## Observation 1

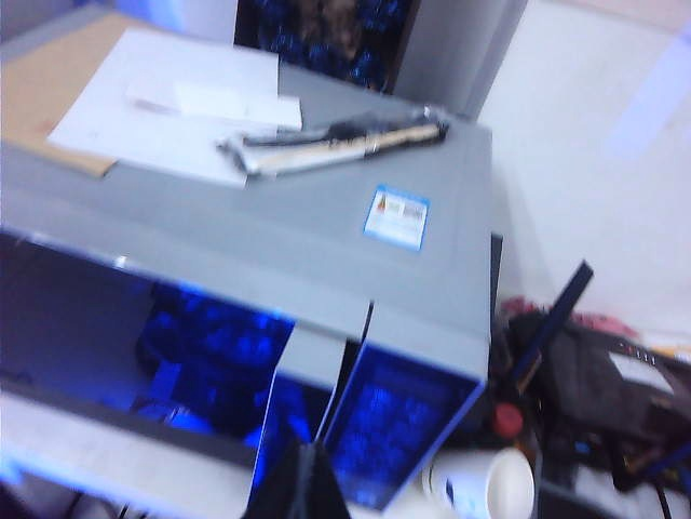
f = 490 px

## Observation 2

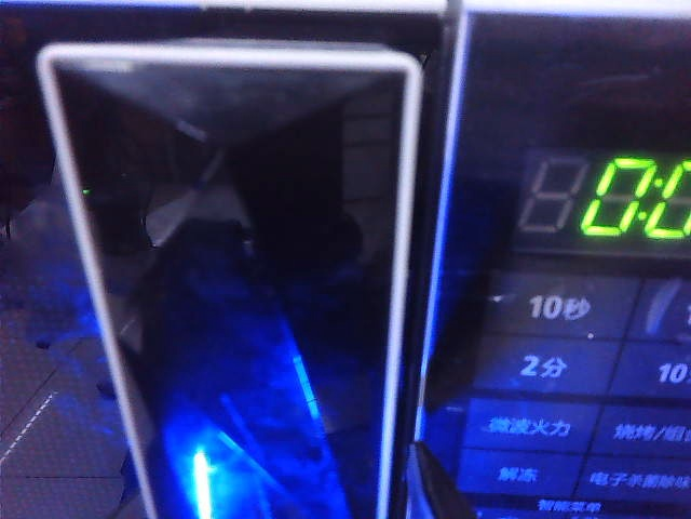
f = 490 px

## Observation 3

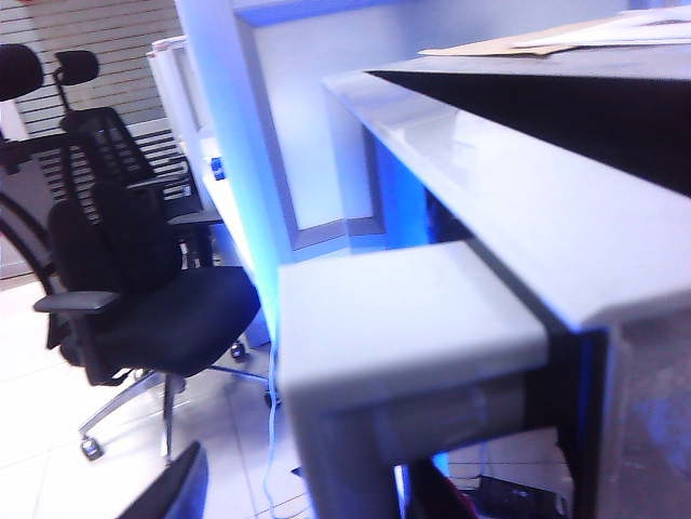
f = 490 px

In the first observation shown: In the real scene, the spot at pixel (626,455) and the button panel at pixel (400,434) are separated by 29.1 centimeters, point to point.
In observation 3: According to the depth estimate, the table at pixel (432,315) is 7.1 centimeters from the camera.
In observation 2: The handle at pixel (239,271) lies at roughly 5.5 centimeters from the camera.
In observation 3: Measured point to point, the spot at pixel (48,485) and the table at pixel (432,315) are 175.8 centimeters apart.
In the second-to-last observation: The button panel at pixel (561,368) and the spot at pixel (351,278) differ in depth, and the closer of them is the spot at pixel (351,278).
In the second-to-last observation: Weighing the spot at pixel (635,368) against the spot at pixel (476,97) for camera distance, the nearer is the spot at pixel (476,97).
